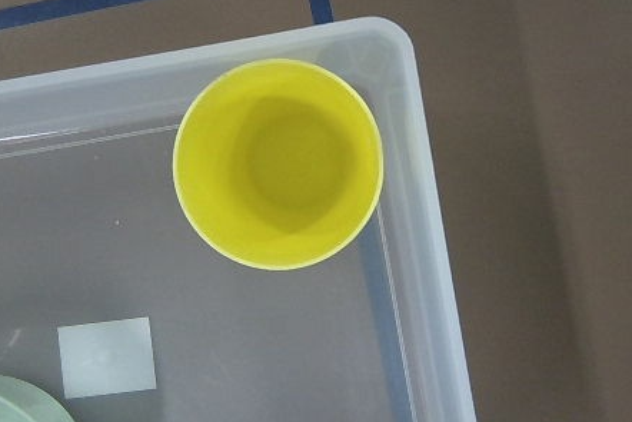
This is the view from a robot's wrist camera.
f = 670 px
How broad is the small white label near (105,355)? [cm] Approximately 4.5 cm
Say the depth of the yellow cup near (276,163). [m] Approximately 0.304 m
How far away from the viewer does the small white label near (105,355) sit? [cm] Approximately 32.0 cm
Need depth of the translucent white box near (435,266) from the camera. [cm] Approximately 29.2 cm
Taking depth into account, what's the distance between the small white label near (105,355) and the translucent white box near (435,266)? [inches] Approximately 6.5 in
